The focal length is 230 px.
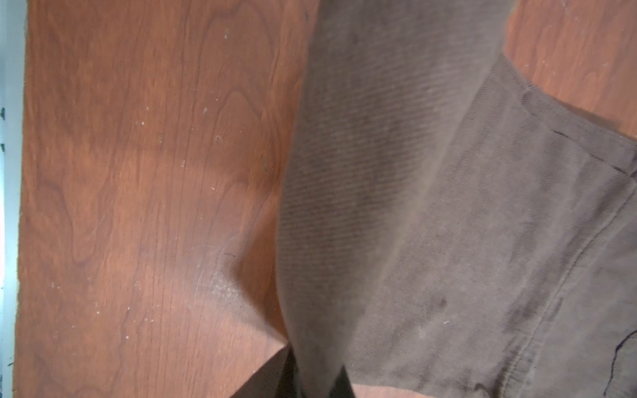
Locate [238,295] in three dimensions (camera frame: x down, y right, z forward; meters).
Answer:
(0.068, -0.061, 0.173)

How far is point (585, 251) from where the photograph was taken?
203mm

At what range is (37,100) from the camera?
0.127 meters

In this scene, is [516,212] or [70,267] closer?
[70,267]

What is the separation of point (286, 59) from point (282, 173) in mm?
67

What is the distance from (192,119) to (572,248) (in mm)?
312

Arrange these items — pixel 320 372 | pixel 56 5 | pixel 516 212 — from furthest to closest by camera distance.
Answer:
pixel 516 212 > pixel 56 5 > pixel 320 372

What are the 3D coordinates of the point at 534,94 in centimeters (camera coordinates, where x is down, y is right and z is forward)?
(-7.6, 16.9, 18.8)

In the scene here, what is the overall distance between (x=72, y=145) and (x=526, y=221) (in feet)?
1.045

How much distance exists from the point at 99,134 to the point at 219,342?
156 millimetres

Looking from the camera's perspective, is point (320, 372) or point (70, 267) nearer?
point (320, 372)

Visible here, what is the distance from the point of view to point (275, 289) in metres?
0.178

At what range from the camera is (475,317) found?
19.1cm

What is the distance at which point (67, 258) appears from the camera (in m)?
0.146

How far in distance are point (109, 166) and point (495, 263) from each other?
279 millimetres

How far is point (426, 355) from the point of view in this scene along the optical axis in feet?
0.632

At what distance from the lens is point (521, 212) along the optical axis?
187mm

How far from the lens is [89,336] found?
158 mm

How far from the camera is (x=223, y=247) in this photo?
164mm

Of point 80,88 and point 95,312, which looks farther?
point 95,312

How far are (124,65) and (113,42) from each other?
1.1 centimetres

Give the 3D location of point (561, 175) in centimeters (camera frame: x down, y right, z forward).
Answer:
(-1.8, 20.1, 19.7)

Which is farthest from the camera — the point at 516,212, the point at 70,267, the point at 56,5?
the point at 516,212
